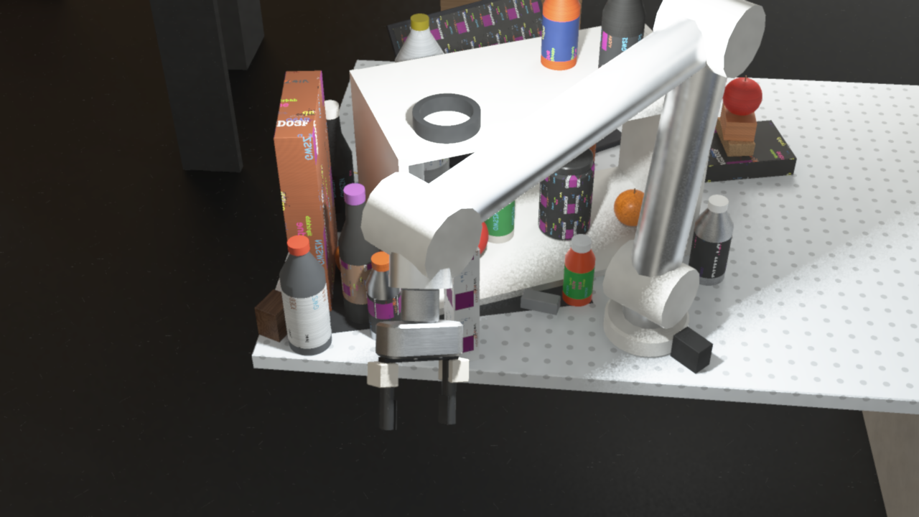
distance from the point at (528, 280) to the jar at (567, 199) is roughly 14 centimeters
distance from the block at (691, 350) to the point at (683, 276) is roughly 11 centimeters
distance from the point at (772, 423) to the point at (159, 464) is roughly 142 centimeters
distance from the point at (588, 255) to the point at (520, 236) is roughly 19 centimeters
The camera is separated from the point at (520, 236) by 184 centimeters.
